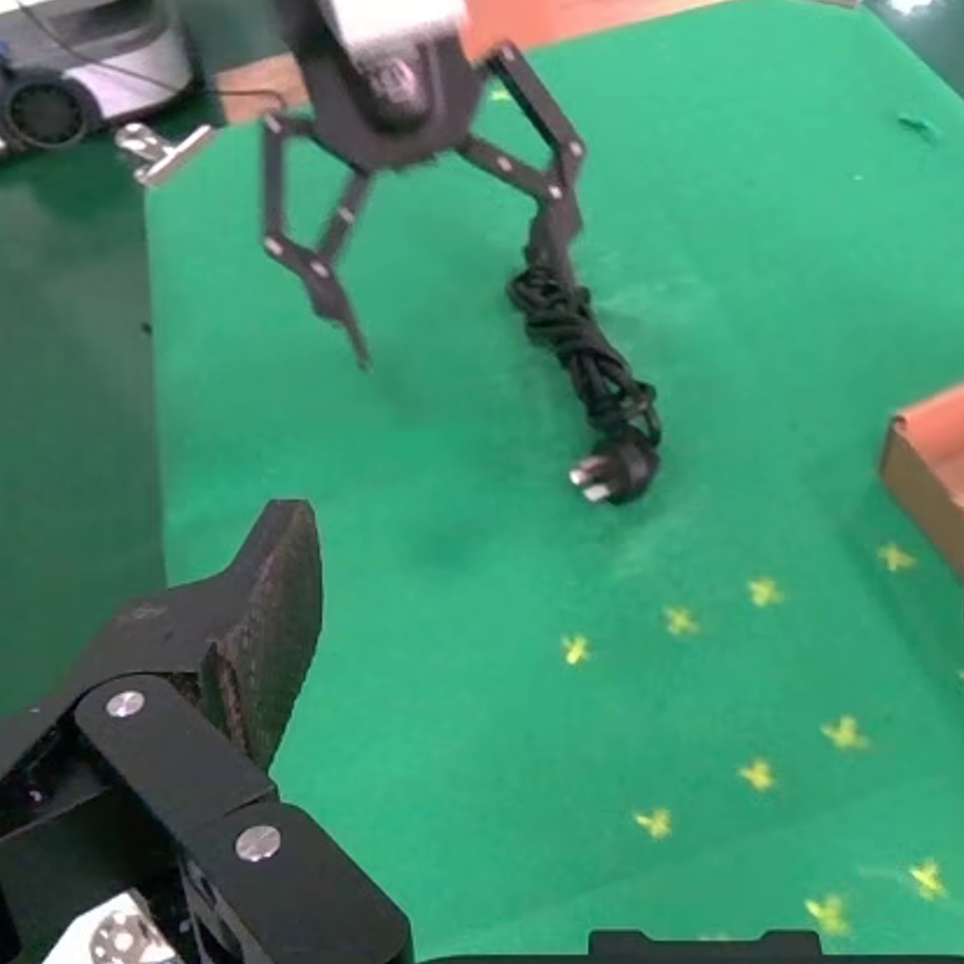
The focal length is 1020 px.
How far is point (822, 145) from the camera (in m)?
0.708
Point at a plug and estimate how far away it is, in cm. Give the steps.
Location: (617, 470)
Endpoints: (589, 500), (650, 439)
Apparent size = √((650 - 589)² + (500 - 439)²) = 86 px
True size ≈ 4.5 cm
Depth = focal length · true size / apparent size = 1020 · 4.5 / 86 = 53.4 cm
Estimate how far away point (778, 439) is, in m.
0.548
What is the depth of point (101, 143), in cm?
190.4
